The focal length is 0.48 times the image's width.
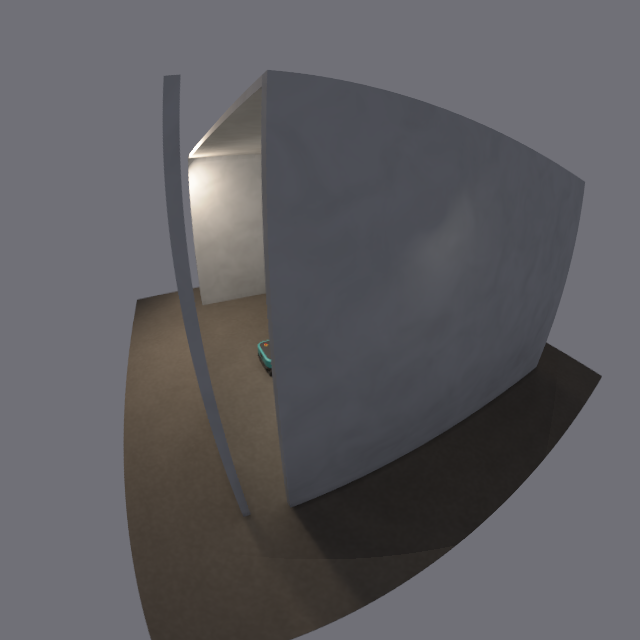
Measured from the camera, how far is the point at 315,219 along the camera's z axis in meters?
1.163

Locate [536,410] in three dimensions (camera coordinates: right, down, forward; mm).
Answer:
(2520, 1053, 2819)

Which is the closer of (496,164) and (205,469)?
(496,164)

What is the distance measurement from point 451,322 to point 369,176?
3.842ft

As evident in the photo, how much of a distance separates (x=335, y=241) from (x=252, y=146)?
269.9 cm

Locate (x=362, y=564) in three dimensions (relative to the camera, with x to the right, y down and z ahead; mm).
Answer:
(288, 1655, 1587)

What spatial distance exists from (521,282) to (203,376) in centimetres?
254.7

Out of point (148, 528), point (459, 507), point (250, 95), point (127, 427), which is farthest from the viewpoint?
point (127, 427)

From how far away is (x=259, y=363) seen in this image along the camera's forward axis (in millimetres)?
3697

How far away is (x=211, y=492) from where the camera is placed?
207.0 centimetres

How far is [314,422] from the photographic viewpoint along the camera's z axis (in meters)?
1.677

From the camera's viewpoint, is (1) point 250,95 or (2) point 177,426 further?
(2) point 177,426

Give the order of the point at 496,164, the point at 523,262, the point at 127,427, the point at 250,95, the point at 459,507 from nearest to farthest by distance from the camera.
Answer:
the point at 250,95
the point at 496,164
the point at 459,507
the point at 523,262
the point at 127,427

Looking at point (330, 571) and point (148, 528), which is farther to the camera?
point (148, 528)

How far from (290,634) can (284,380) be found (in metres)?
1.629

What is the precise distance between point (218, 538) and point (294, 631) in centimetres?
86.7

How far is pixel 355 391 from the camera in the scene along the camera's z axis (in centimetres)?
172.6

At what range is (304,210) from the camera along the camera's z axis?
3.690 ft

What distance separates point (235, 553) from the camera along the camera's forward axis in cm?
162.6

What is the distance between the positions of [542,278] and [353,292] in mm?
2367

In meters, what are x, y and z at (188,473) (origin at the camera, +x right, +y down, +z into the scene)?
(-1.121, 1.308, 2.206)

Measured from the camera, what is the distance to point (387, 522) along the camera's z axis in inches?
74.14

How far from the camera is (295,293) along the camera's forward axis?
1265mm
